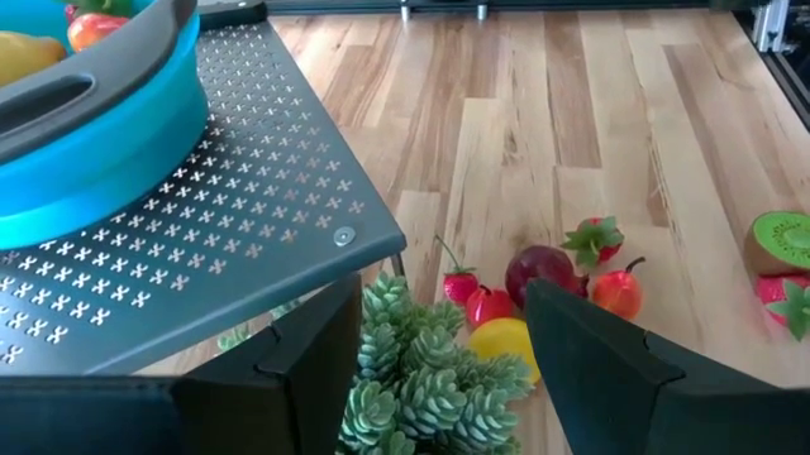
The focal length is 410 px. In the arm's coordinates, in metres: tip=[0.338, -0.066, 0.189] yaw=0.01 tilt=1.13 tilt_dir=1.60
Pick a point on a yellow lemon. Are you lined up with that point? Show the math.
Yellow lemon: at (499, 339)
Spot straight below the gripper: (443, 376)
Error right in the picture: about 0.040 m
Error up in the picture: about 0.067 m
Picture right, in the arm's axes = (cos(yaw), sin(yaw)) = (cos(0.01), sin(0.01)) = (1.000, 0.010)
Picture up, in the arm's axes = (-sin(yaw), cos(yaw)) = (-0.010, 1.000)
Move = error right * picture right + error up * picture up = 0.040 * (1.000, 0.010) + 0.067 * (-0.010, 1.000) = (0.039, 0.067) m
Goal = tip + move = (0.338, -0.066) + (0.039, 0.067) = (0.377, 0.001) m
Distance to move = sqrt(0.039^2 + 0.067^2) = 0.078 m
Lined up (within 0.02 m)? 0.078 >= 0.02, so no
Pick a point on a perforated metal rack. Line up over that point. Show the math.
Perforated metal rack: at (266, 220)
Spot straight below the gripper: (443, 376)
Error right in the picture: about -0.077 m
Error up in the picture: about 0.074 m
Picture right, in the arm's axes = (cos(yaw), sin(yaw)) = (cos(0.01), sin(0.01)) = (1.000, 0.010)
Picture up, in the arm's axes = (-sin(yaw), cos(yaw)) = (-0.010, 1.000)
Move = error right * picture right + error up * picture up = -0.077 * (1.000, 0.010) + 0.074 * (-0.010, 1.000) = (-0.078, 0.073) m
Goal = tip + move = (0.338, -0.066) + (-0.078, 0.073) = (0.260, 0.007) m
Distance to move = sqrt((-0.078)^2 + 0.073^2) = 0.107 m
Lined up before the move (within 0.02 m)? 0.107 >= 0.02, so no
